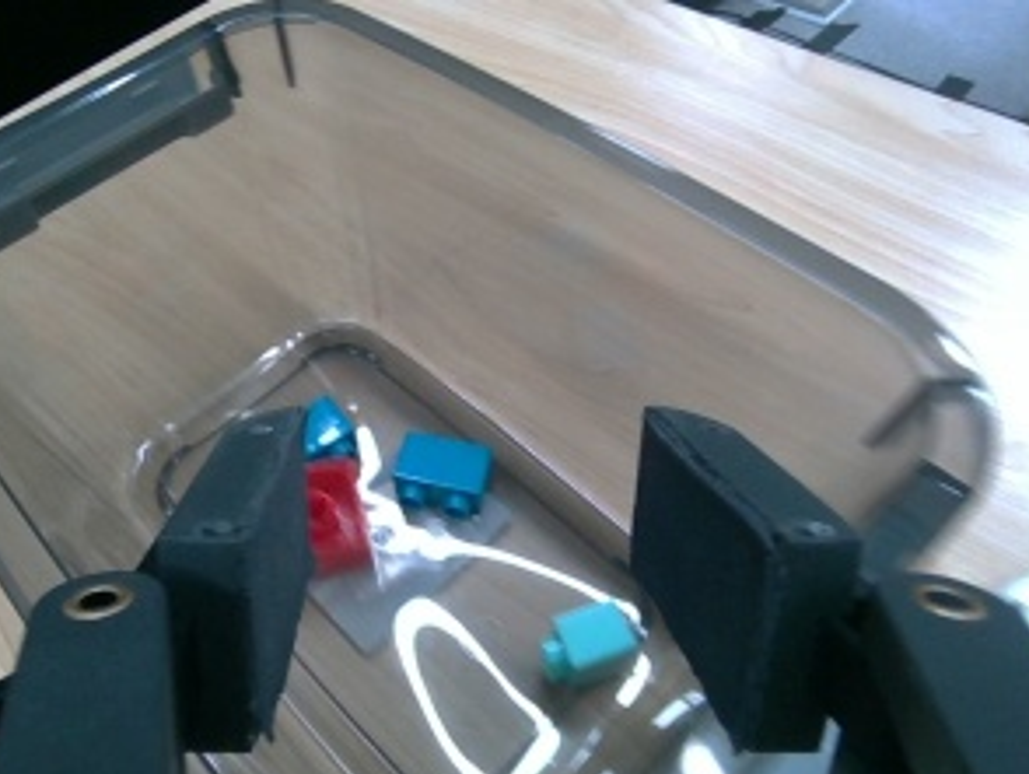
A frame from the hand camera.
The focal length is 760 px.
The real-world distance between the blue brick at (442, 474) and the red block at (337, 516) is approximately 3.9cm.
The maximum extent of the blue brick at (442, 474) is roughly 3.3cm.
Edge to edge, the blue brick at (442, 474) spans 2.3cm.
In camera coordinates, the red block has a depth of 25.1cm.
